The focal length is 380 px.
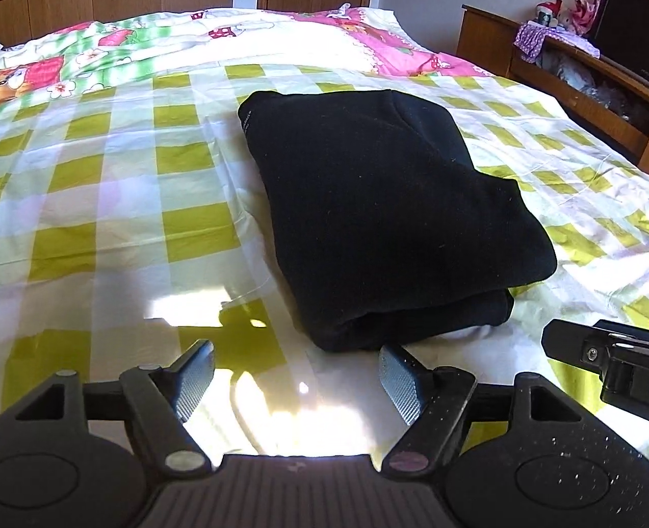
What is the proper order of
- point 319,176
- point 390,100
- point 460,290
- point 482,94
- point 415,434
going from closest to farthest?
1. point 415,434
2. point 460,290
3. point 319,176
4. point 390,100
5. point 482,94

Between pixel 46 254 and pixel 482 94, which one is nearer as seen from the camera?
pixel 46 254

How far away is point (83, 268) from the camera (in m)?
0.230

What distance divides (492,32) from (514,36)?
0.400 ft

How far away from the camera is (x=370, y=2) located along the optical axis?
8.424 ft

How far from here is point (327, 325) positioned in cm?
20.1

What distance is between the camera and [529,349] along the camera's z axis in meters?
0.221

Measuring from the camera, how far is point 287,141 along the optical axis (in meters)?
0.289

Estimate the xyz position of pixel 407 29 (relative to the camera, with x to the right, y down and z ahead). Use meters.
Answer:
(0.637, -1.701, 2.351)

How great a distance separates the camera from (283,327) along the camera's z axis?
22.0 centimetres

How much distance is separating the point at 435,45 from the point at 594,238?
2337 millimetres

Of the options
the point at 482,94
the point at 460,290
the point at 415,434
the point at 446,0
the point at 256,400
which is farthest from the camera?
the point at 446,0

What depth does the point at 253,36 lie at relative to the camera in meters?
0.572

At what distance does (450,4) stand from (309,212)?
2434 millimetres

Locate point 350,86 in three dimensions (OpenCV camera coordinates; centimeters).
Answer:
(4.0, -25.2, 50.0)

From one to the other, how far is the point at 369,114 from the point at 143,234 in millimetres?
218

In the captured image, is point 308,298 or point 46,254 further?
point 46,254

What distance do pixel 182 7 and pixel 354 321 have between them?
2.298 m

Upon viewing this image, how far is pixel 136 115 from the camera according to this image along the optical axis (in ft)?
1.310

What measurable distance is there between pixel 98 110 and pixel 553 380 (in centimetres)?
55.3

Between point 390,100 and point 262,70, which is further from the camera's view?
point 262,70

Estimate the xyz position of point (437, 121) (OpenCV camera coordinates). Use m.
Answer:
(0.109, -0.134, 0.332)

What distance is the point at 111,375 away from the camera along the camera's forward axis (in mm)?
179
